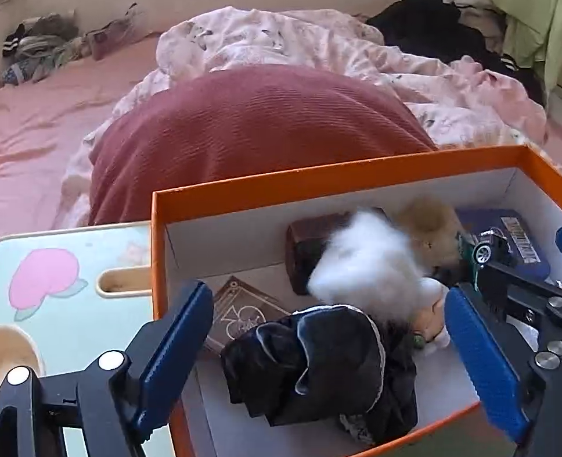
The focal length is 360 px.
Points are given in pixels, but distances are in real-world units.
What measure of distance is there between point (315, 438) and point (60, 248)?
0.196 meters

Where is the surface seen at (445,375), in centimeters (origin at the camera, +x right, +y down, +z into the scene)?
(8.4, 7.9, 16.4)

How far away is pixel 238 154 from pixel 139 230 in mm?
92

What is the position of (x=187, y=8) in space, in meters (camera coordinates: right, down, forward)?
(-0.351, -0.767, 1.080)

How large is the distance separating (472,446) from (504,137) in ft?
1.962

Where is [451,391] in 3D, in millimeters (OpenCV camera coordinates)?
(85, 86, 158)

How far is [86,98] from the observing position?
80.7 cm

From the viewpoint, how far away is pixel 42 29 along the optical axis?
0.946 m

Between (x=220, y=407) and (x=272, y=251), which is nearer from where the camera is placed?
(x=220, y=407)

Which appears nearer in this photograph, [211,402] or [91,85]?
[211,402]

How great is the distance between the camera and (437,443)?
0.138m

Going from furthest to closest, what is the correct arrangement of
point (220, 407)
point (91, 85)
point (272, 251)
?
point (91, 85), point (272, 251), point (220, 407)

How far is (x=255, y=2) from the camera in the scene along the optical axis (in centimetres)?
109.6

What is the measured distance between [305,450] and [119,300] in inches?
4.95

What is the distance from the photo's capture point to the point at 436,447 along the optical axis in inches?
5.36

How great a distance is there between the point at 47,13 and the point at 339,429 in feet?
5.005

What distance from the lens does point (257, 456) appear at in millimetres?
137

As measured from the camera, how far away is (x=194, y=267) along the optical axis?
202mm

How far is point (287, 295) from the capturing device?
7.90 inches

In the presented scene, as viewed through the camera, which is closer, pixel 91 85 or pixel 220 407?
pixel 220 407

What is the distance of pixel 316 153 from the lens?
0.259 metres

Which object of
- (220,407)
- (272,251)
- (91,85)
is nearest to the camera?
(220,407)

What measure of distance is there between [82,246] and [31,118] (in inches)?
31.65
